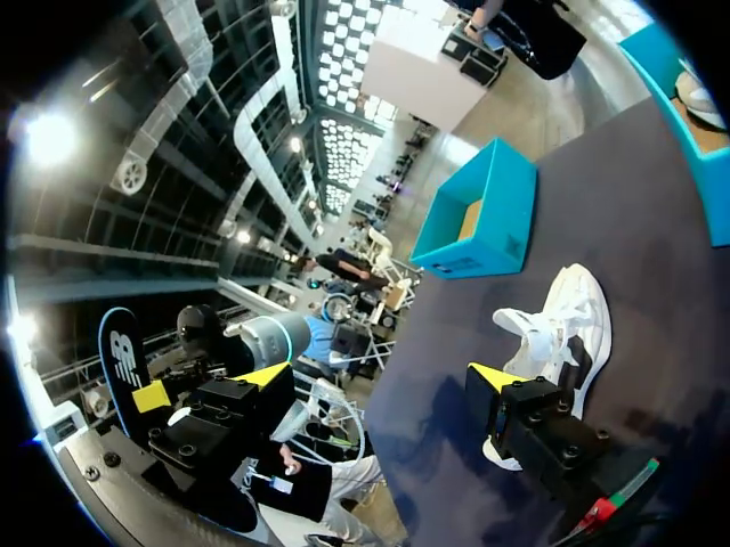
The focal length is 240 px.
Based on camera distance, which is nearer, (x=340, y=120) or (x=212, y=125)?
(x=212, y=125)

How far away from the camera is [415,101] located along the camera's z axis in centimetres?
436.2

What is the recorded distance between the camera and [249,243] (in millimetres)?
6429

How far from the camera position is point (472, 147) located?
3293 millimetres

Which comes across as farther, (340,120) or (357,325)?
(340,120)

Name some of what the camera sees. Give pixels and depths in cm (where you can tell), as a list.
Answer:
- shoe [559, 331]: 21.6 cm
- insole [123, 362]

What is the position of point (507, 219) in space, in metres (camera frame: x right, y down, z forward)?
(0.260, -0.126, 0.437)

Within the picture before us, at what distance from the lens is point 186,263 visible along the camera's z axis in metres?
4.579

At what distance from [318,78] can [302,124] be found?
159.3cm

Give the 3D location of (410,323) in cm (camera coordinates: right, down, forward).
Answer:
(11.5, 17.0, 93.5)

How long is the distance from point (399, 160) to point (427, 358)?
6.829 metres

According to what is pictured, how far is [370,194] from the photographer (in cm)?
705.4

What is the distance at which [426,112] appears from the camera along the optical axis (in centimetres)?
456.2

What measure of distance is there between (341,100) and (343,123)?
2.615 ft

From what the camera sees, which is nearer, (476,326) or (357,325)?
(476,326)

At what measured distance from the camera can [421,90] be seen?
4.021m

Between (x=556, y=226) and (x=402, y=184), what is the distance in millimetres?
6906

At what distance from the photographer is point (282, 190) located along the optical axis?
656.6 cm
